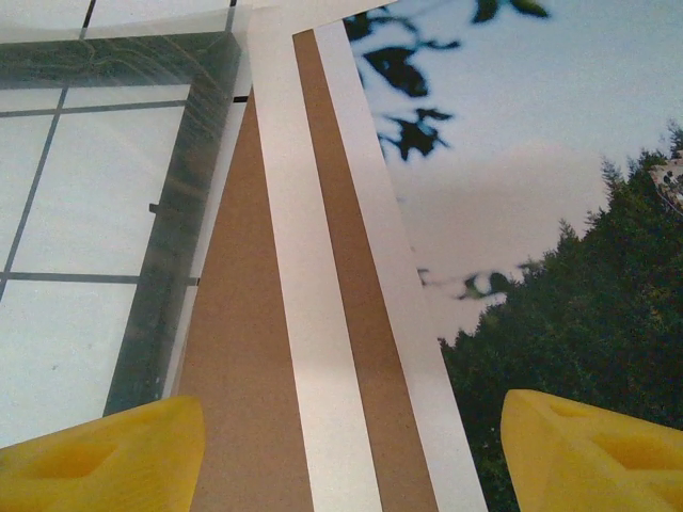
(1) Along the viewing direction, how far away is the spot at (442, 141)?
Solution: Around 19.1cm.
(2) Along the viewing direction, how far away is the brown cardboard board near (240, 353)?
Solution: Around 17.8cm.
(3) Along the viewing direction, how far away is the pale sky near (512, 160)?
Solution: Around 18.2cm.
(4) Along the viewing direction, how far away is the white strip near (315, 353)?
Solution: Around 17.2cm.
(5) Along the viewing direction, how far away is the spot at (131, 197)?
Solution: Around 21.5cm.
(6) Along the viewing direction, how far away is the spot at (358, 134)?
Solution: Around 20.0cm.
